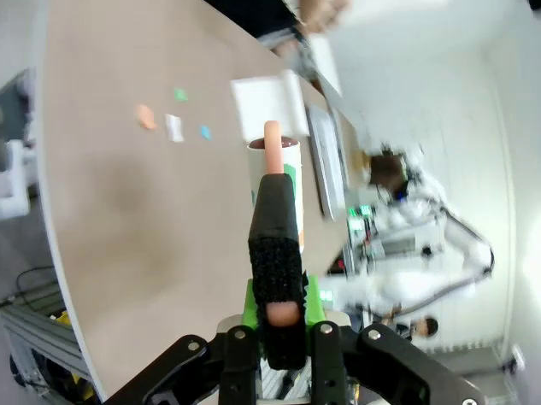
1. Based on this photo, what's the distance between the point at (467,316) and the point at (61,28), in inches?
188.2 inches
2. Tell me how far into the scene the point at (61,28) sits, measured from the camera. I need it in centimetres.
19.8 centimetres
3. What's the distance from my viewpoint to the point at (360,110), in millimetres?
4297 millimetres
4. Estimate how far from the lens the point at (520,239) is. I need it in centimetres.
300.5 centimetres
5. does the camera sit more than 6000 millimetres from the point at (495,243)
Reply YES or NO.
NO
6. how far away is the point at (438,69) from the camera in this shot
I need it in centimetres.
375.3 centimetres
